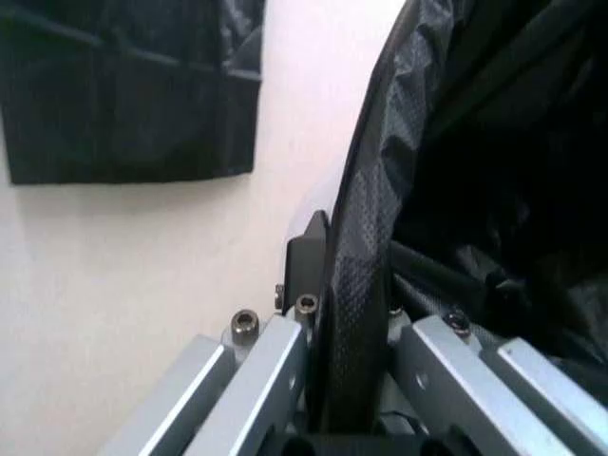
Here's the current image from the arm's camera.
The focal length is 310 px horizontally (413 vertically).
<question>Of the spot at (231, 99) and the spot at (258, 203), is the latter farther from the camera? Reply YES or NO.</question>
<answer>YES</answer>
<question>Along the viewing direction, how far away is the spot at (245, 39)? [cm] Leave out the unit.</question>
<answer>43</answer>
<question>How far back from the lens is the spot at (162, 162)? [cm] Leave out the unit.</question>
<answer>40</answer>
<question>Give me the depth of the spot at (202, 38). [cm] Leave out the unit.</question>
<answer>39</answer>
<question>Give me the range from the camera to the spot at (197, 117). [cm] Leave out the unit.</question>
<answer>41</answer>
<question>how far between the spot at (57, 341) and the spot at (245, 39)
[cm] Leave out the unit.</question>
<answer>40</answer>
